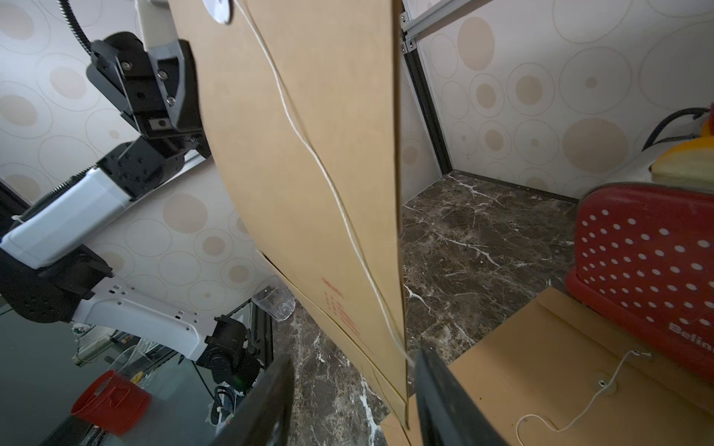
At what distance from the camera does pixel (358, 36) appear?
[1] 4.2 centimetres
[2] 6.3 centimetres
[2]

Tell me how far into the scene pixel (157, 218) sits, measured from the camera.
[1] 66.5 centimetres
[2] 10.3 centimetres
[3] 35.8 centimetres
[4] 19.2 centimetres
[1]

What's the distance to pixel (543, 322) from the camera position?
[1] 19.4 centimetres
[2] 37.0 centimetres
[2]

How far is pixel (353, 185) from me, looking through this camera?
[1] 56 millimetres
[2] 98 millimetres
[2]

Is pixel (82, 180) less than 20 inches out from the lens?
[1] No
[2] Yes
[2]

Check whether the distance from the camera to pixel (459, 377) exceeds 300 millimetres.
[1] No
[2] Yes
[2]

